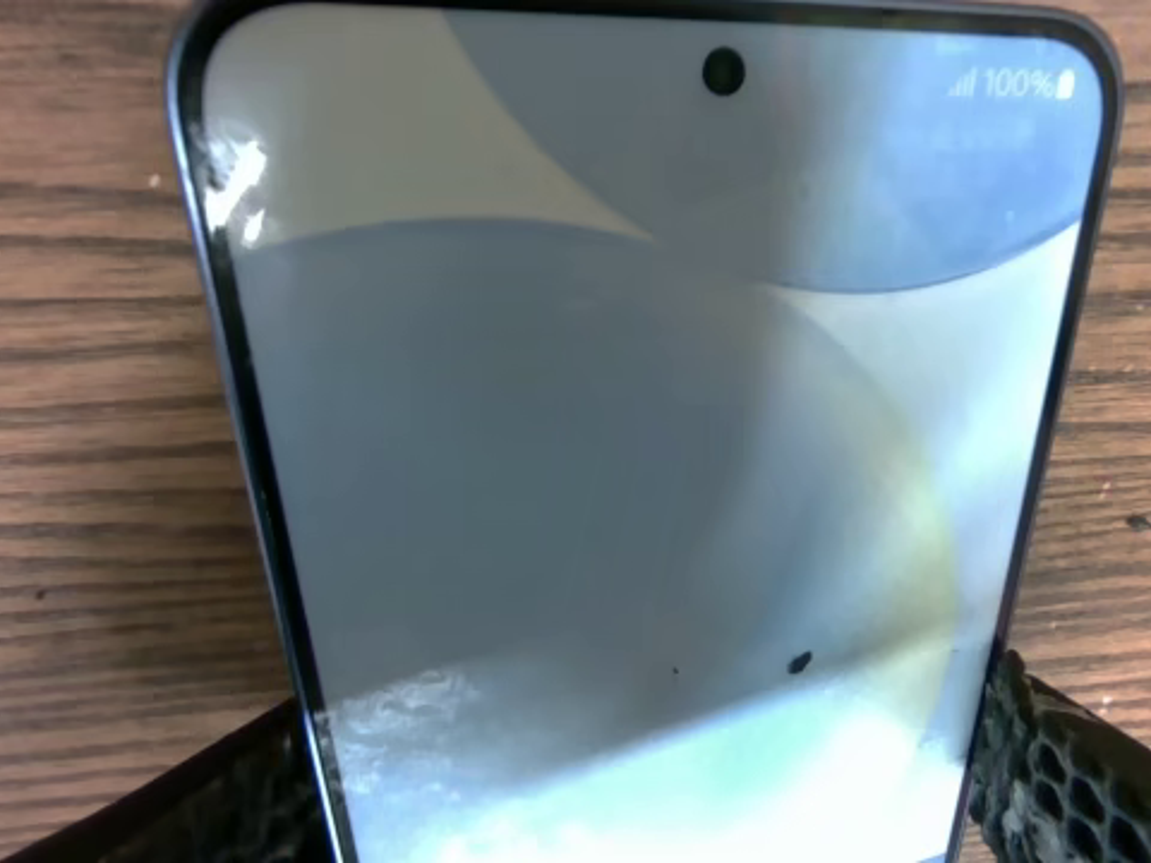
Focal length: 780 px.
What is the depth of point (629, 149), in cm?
6.6
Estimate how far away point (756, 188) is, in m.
0.07
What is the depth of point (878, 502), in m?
0.08
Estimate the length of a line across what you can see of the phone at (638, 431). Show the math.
Physical size ≈ 8.2 cm
Endpoints: (238, 431), (1051, 431)
Size in pixels = 1051 - 238 = 813 px
